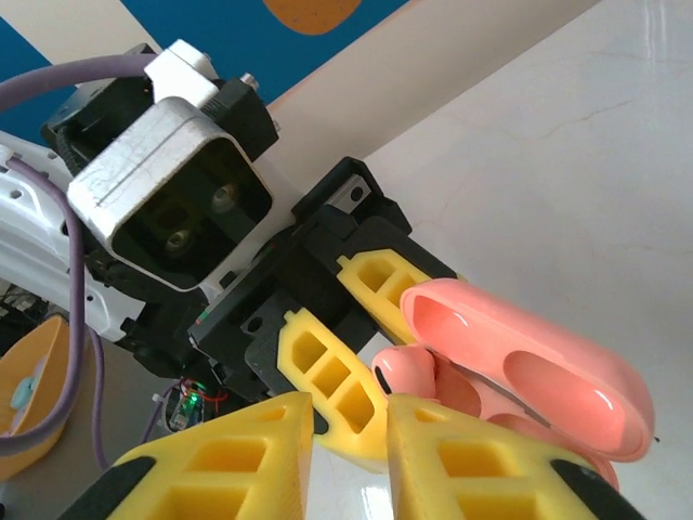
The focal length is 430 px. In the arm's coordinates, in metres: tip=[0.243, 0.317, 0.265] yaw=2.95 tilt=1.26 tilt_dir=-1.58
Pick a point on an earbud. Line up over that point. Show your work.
Earbud: pixel (403, 368)
Going straight down, the gripper lands: below the picture
Gap right in the picture ≈ 0.009 m
Gap up in the picture ≈ 0.013 m
Picture right, in the arm's axes = (cos(yaw), sin(yaw)) = (cos(2.95), sin(2.95)) = (-0.982, 0.190)
Picture up, in the arm's axes = (-sin(yaw), cos(yaw)) = (-0.190, -0.982)
Move = gap right × picture right + gap up × picture up = 0.009 × (-0.982, 0.190) + 0.013 × (-0.190, -0.982) = (-0.011, -0.011) m
New position = tip + move = (0.243, 0.317) + (-0.011, -0.011) = (0.232, 0.306) m
Length of the move = √((-0.011)² + (-0.011)²) = 0.016 m
Already lined up (within 0.02 m)? 0.016 < 0.02, so yes
